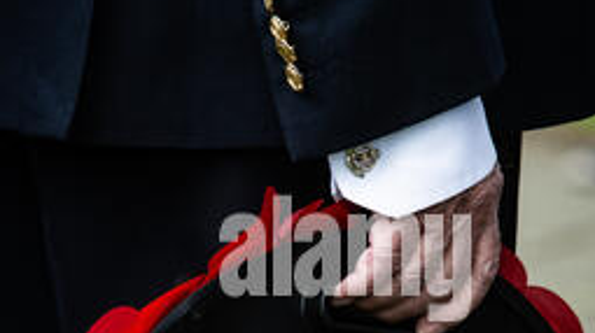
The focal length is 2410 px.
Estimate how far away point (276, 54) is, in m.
1.471
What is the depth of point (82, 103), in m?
1.508
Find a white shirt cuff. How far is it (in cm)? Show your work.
Position in the image: (416, 161)
Endpoints: (337, 192), (491, 138)
Size in the image = √((491 - 337)² + (192 - 138)²) = 163 px
Actual size ≈ 10.0 cm
Depth = focal length · actual size / size in the image = 2410 · 10.0 / 163 = 147.9 cm
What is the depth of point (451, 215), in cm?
149.0
